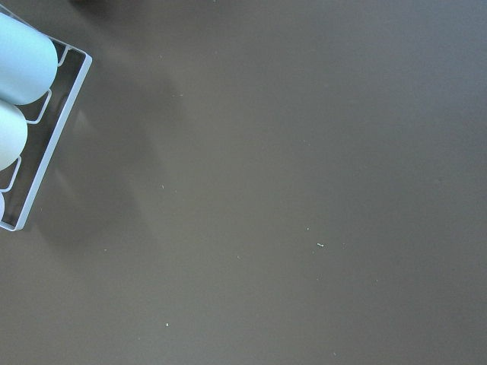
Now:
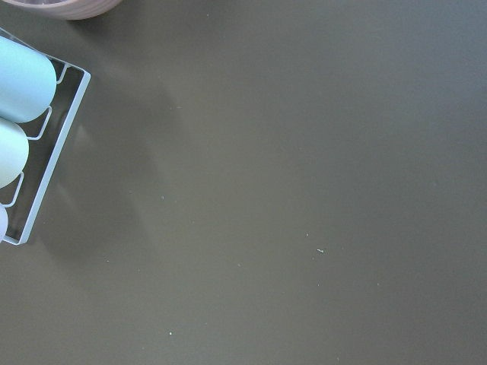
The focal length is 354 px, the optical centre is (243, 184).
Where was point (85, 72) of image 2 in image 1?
[87, 55]
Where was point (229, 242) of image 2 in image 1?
[229, 233]
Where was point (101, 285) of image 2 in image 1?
[98, 274]
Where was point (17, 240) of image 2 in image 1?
[13, 226]
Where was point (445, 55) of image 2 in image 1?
[454, 51]
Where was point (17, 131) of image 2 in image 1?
[16, 113]
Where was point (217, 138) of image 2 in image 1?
[220, 128]
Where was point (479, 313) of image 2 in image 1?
[477, 312]
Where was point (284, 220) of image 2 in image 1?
[285, 213]
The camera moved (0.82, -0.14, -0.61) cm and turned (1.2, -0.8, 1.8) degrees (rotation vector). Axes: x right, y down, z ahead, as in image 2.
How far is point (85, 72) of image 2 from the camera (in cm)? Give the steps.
Same point in image 1: (87, 55)
Lens distortion: small
Corrected for the turn = (87, 55) rotated by (-1.2, 0.8, -1.8) degrees = (90, 69)
Shift in x = 90 - 85 = 5 px, too small to triangulate
Estimated depth ≈ 42.4 cm
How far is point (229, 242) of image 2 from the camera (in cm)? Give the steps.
Same point in image 1: (229, 233)
Lens distortion: small
Corrected for the turn = (229, 233) rotated by (-1.2, 0.8, -1.8) degrees = (236, 241)
Shift in x = 236 - 229 = 7 px, too small to triangulate
Estimated depth ≈ 42.3 cm
